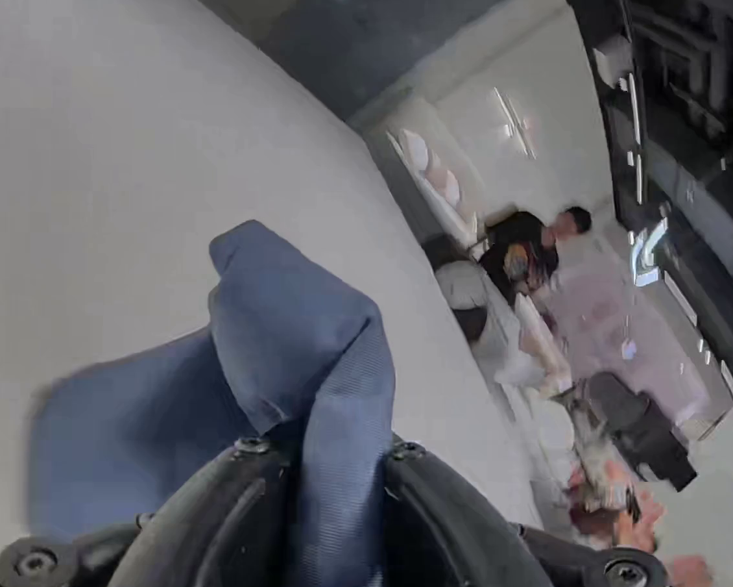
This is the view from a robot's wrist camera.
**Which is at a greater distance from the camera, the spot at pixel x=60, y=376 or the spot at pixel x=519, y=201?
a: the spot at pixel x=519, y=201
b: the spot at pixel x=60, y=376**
a: the spot at pixel x=519, y=201

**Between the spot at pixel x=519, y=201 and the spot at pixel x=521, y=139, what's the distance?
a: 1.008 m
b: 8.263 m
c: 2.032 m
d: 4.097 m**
a: 1.008 m

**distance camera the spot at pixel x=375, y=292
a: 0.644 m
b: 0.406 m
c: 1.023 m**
a: 0.644 m

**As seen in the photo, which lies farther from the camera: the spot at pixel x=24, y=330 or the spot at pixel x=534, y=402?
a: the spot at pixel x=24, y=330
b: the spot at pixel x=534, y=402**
b: the spot at pixel x=534, y=402

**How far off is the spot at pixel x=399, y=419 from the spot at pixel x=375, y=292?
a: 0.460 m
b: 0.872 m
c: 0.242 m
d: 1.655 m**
c: 0.242 m

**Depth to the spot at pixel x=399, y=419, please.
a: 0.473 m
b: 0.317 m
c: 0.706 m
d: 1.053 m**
a: 0.473 m

